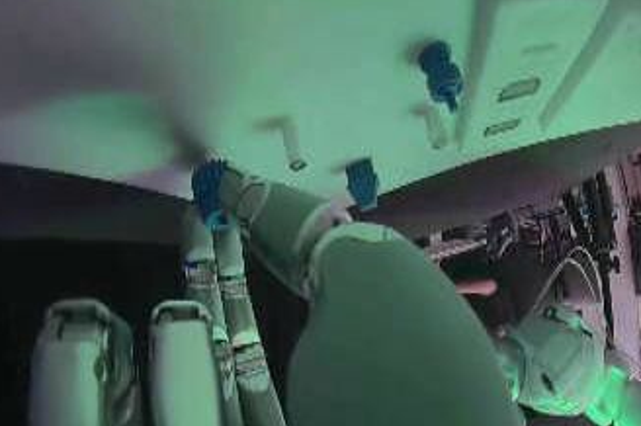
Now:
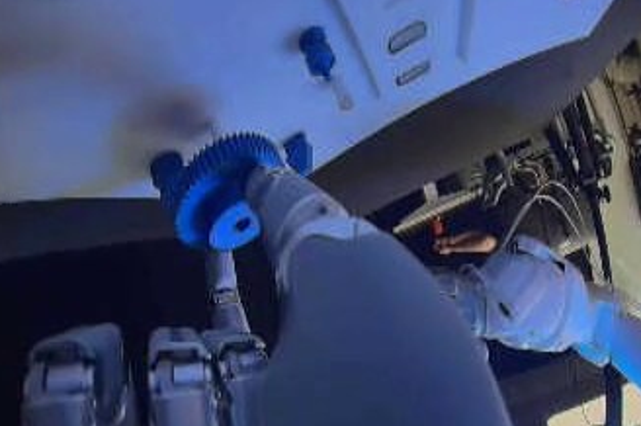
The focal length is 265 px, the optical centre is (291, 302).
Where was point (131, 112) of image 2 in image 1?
[196, 67]
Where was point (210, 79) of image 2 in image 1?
[314, 58]
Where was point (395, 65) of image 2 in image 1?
[494, 114]
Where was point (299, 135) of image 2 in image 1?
[366, 160]
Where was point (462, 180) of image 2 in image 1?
[469, 230]
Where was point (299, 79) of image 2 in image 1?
[402, 100]
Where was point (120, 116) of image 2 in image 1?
[178, 67]
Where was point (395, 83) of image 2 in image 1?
[483, 131]
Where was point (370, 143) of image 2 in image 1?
[422, 184]
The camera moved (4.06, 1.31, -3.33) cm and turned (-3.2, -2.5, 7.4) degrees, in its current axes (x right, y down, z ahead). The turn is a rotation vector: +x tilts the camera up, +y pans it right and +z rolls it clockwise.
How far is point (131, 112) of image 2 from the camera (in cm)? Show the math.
Match in image 1: (196, 67)
Lens distortion: too large to triangulate
Depth ≈ 9.9 cm
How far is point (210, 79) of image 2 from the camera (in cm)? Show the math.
Match in image 1: (314, 58)
Lens distortion: too large to triangulate
Depth ≈ 10.5 cm
